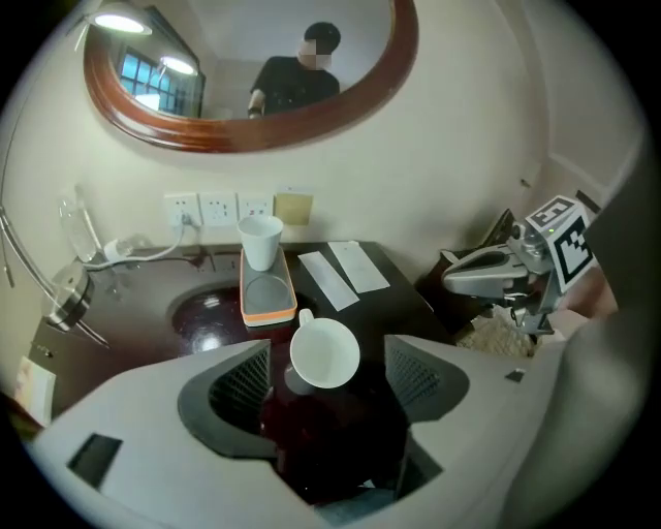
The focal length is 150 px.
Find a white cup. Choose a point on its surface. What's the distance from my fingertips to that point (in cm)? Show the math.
Where the fingertips would meet: at (337, 332), depth: about 11.0 cm
White cup: at (260, 231), depth: about 30.8 cm
Ahead = object depth - fingertip depth = 30.8 - 11.0 = 19.8 cm
Right of the fingertips: about -14.6 cm
Down from the fingertips: about -11.5 cm
Distance = sqrt(ahead^2 + right^2 + down^2) = sqrt(19.8^2 + (-14.6)^2 + (-11.5)^2) = 27.2 cm
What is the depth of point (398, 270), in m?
0.49
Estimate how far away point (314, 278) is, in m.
0.38
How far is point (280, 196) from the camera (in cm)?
37.9
